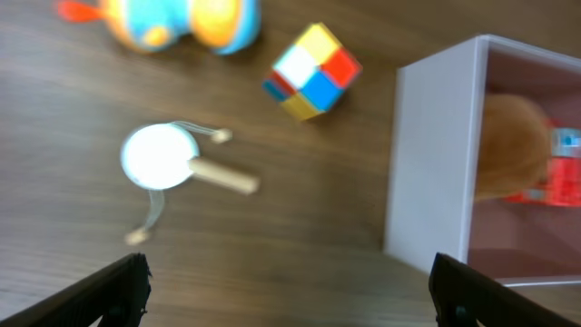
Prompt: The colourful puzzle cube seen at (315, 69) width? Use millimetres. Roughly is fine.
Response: approx. 71 mm

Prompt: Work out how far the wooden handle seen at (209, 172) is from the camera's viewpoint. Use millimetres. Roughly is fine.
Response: approx. 235 mm

